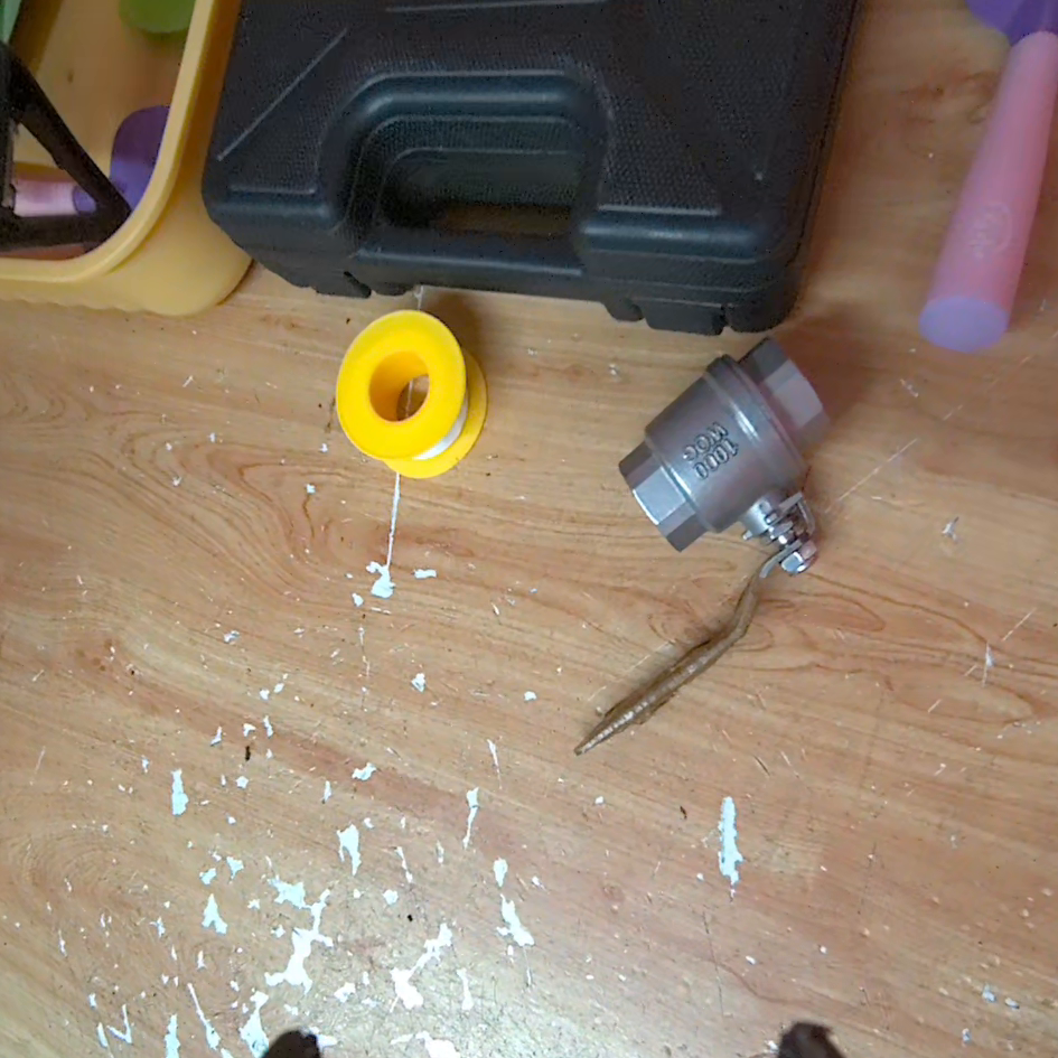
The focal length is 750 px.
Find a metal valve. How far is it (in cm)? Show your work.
Location: (711, 474)
Opposite edges: (678, 397), (813, 537)
Apparent size = sqrt((813 - 678)^2 + (537 - 397)^2) = 194 px
Actual size: about 6.5 cm
Depth = focal length * actual size / apparent size = 750 * 6.5 / 194 = 25.1 cm
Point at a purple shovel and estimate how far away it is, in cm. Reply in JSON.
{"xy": [988, 250], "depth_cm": 22.8}
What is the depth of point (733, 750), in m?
0.28
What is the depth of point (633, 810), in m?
0.29
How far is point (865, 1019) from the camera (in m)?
0.26
